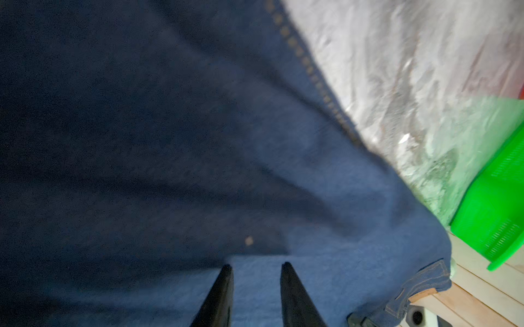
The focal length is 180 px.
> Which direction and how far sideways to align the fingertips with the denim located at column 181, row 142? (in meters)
0.028 m to the left.
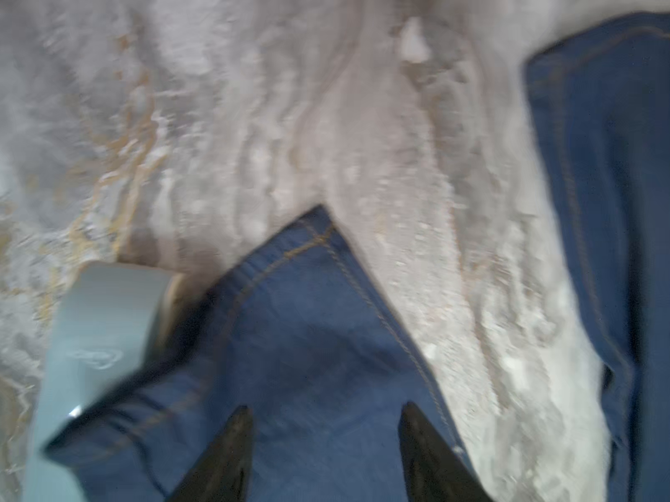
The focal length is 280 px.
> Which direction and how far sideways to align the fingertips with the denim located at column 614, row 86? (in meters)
0.183 m to the right.
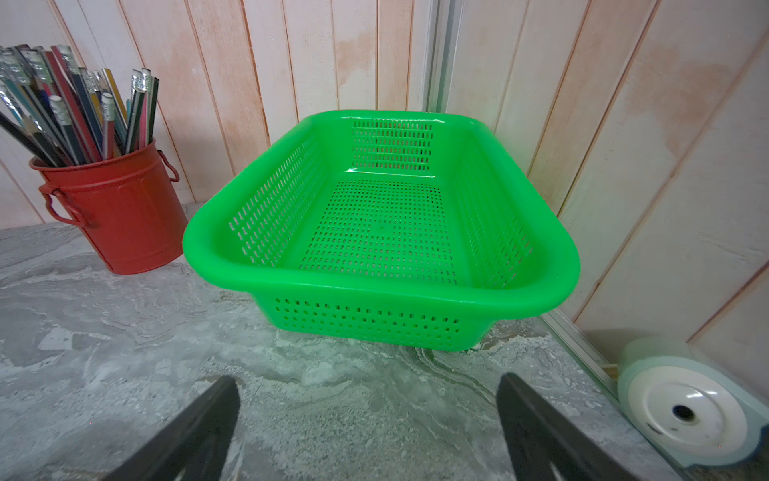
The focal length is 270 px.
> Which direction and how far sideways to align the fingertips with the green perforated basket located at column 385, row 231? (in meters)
0.019 m to the right.
